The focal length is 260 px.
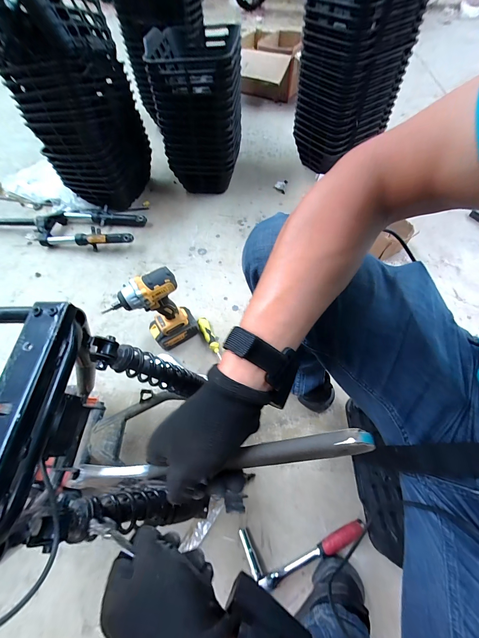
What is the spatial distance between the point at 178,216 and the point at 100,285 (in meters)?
0.419

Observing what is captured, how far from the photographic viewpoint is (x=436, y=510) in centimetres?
30.5

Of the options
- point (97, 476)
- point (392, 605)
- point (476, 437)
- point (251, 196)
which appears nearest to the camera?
point (97, 476)

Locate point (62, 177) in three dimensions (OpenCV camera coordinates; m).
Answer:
(-0.655, -0.523, 0.953)

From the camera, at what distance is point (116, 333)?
793 mm

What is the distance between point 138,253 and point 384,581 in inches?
42.17

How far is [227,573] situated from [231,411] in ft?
1.760

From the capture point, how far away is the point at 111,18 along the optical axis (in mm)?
1052

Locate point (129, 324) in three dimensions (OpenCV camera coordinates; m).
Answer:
(-0.343, 0.017, 0.801)

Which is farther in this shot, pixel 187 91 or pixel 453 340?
pixel 187 91

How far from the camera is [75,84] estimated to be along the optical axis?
73.6 centimetres

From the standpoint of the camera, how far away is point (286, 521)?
549 millimetres

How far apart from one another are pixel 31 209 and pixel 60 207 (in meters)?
0.166

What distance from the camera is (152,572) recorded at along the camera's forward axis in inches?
7.76

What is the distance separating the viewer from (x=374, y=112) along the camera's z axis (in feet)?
3.180

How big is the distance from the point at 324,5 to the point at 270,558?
1.515 meters

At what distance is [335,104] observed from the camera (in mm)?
906

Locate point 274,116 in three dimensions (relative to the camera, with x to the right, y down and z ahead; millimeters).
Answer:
(197, -1143, 1451)

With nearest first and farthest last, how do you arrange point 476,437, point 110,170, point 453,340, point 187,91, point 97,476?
point 97,476
point 476,437
point 453,340
point 187,91
point 110,170

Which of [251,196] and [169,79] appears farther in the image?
[251,196]

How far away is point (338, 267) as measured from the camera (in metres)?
0.222

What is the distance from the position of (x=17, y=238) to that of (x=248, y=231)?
35.44 inches

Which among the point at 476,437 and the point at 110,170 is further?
the point at 110,170
